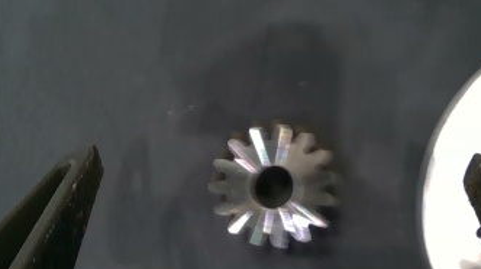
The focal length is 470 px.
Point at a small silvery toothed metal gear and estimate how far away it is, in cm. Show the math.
Pixel: (271, 185)
Edges: (220, 193), (333, 180)
Size in the image = √((333 − 220)² + (193 − 180)²) = 114 px
Actual size ≈ 3.9 cm
Distance from the camera = focal length × actual size / size in the image = 470 × 3.9 / 114 = 16.1 cm
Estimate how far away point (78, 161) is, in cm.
11.3
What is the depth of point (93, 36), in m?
0.172
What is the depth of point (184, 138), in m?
0.179
